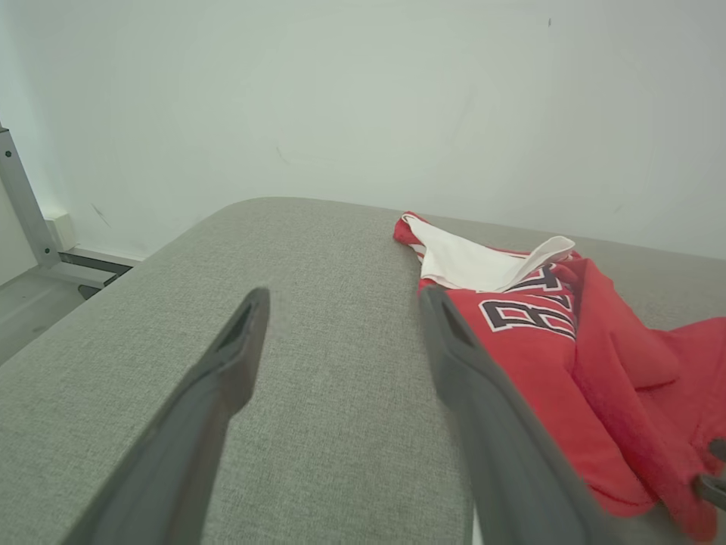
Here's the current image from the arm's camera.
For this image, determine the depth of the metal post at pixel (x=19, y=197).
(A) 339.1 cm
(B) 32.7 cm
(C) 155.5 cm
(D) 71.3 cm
(D) 71.3 cm

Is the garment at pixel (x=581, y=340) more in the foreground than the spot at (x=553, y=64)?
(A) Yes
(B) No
(A) Yes

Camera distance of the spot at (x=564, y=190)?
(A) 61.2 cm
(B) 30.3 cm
(A) 61.2 cm

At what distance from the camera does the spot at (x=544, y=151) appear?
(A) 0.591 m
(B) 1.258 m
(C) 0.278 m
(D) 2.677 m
(A) 0.591 m

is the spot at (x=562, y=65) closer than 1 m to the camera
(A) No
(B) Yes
(B) Yes

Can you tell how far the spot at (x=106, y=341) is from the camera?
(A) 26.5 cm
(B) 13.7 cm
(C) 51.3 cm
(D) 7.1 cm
(A) 26.5 cm

